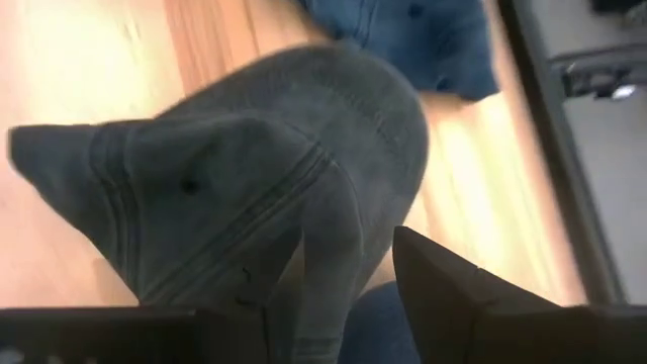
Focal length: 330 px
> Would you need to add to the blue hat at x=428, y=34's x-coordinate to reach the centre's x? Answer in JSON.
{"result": "no"}
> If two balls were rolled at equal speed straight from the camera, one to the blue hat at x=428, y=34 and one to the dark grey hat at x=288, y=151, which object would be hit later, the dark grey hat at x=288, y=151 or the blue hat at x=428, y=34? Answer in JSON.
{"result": "the blue hat"}
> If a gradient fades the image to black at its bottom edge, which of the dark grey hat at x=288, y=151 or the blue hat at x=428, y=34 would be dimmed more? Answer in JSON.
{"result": "the dark grey hat"}
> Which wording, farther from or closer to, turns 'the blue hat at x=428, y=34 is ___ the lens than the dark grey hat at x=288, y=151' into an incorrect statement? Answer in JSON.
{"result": "closer to"}
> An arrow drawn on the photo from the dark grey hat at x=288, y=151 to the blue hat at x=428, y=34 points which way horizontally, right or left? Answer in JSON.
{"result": "right"}
